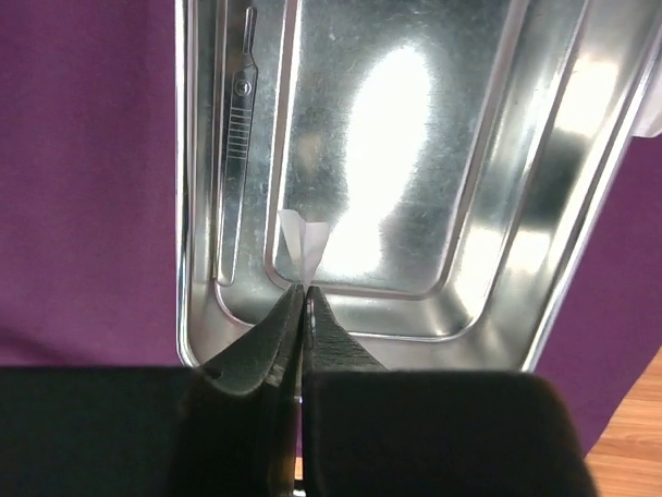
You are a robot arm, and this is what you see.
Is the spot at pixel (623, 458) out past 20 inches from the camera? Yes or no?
no

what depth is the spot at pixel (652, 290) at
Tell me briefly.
9.2 inches or so.

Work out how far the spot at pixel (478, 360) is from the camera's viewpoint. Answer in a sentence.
The spot at pixel (478, 360) sits about 8.7 inches away.

